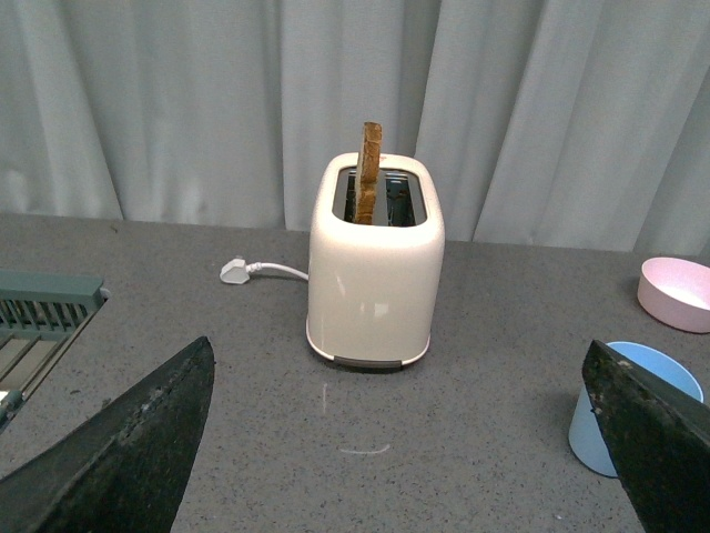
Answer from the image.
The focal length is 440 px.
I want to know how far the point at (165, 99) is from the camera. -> 0.640 m
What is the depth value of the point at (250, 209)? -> 0.733 m
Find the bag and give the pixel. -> no bag in view
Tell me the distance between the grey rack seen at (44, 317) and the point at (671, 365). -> 0.719 m
